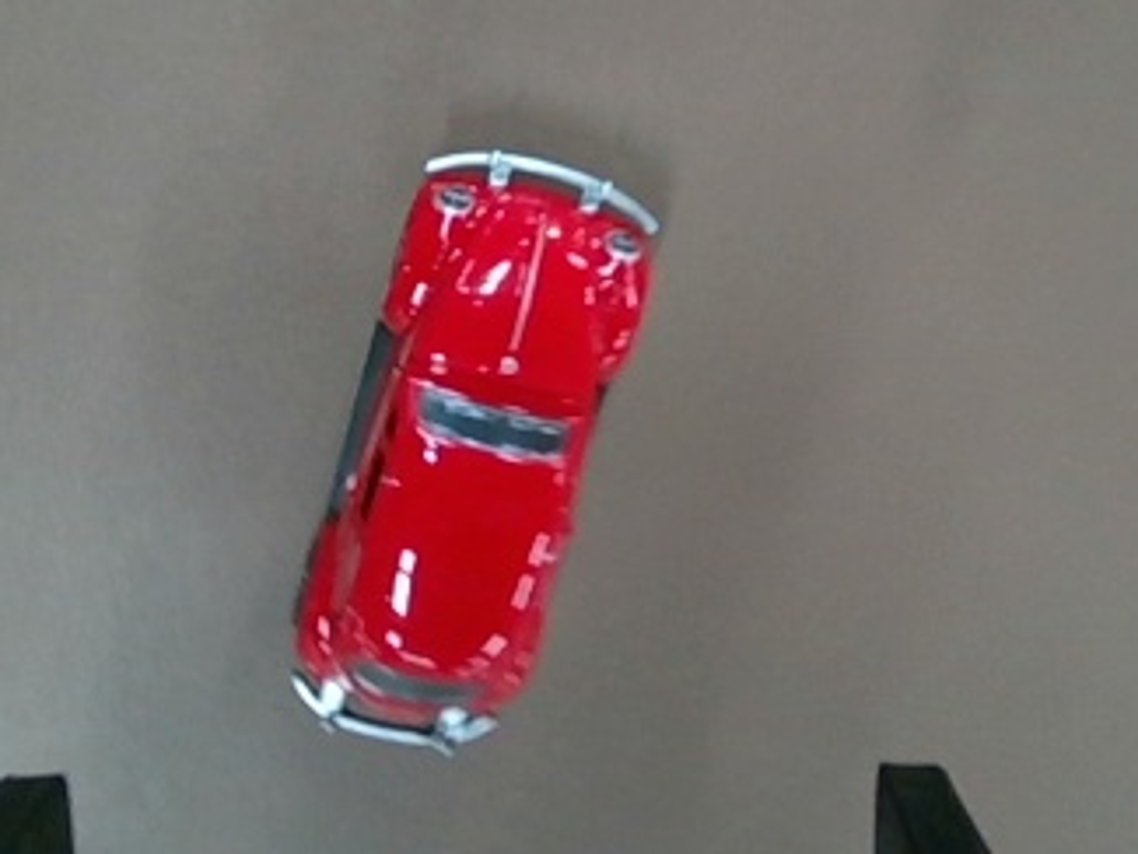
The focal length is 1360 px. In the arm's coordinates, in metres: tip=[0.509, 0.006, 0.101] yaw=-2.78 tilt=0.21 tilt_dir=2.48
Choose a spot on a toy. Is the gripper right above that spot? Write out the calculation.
Toy: pixel (474, 453)
Going straight down, the gripper lands at: (459, 526)
Gap right in the picture ≈ 0.003 m
Gap up in the picture ≈ 0.014 m
Picture right, in the arm's axes = (cos(yaw), sin(yaw)) = (cos(-2.78), sin(-2.78)) = (-0.935, -0.354)
Picture up, in the arm's axes = (-sin(yaw), cos(yaw)) = (0.354, -0.935)
Move = gap right · picture right + gap up · picture up = 0.003 · (-0.935, -0.354) + 0.014 · (0.354, -0.935) = (0.002, -0.014) m
Target = tip + move = (0.509, 0.006) + (0.002, -0.014) = (0.511, -0.008) m
Distance to move = √(0.002² + (-0.014)²) = 0.014 m
Lined up (within 0.02 m)? 0.014 < 0.02, so yes
